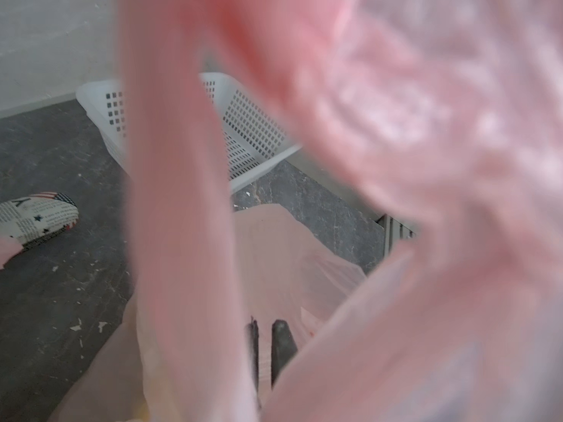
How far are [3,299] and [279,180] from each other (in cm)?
47.7

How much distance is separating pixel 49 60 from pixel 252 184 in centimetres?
43.1

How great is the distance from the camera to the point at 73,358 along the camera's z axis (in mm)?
263

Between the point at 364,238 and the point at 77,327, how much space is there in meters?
0.54

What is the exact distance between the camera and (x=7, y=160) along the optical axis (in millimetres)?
346

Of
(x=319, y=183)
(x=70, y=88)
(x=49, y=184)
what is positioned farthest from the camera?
(x=319, y=183)

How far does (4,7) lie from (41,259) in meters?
0.36

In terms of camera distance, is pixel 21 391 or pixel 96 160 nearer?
pixel 21 391

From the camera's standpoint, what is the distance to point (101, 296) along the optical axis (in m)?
0.30

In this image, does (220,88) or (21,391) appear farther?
(220,88)

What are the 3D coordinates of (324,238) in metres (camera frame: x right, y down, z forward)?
(0.089, 0.051, 0.551)

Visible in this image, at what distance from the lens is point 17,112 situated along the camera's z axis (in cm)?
39.9

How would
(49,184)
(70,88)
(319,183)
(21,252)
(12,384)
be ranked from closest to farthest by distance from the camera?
(12,384)
(21,252)
(49,184)
(70,88)
(319,183)

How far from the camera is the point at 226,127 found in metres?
0.62

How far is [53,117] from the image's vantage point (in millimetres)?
426

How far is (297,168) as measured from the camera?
2.185 ft

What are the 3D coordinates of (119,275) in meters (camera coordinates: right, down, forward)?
(-0.213, 0.078, 0.328)

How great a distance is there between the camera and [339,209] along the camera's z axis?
2.085ft

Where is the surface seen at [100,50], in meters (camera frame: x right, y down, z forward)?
(-0.382, -0.317, 0.497)

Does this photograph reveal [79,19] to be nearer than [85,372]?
No

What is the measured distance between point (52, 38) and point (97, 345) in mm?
487

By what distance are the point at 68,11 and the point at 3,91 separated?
0.559ft

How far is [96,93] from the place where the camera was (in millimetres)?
365
